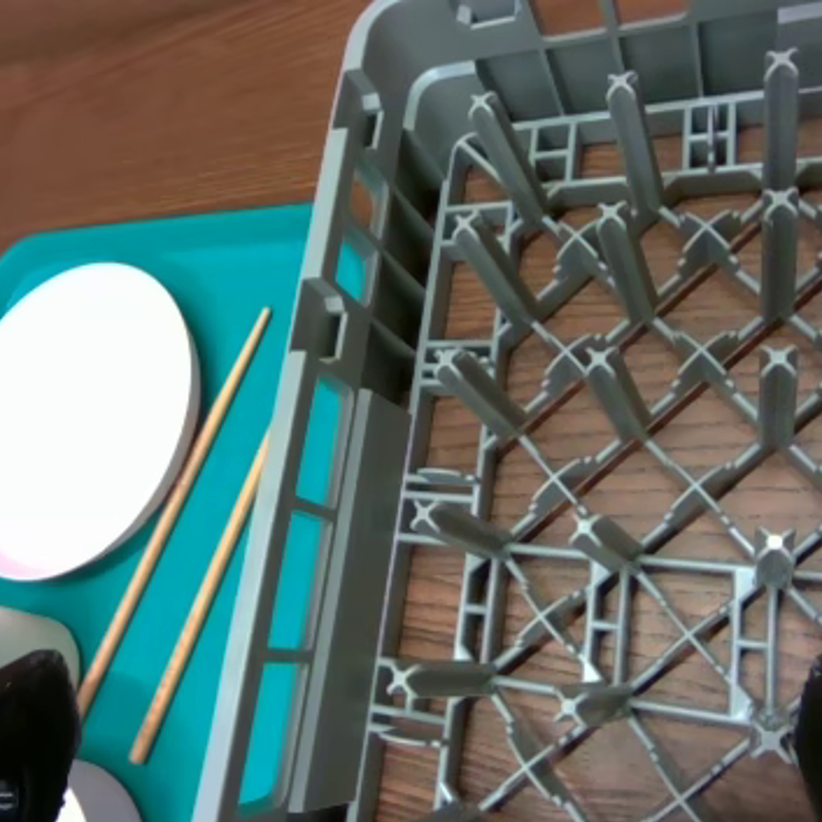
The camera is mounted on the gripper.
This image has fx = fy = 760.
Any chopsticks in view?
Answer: yes
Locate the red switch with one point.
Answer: I can't spot any red switch.
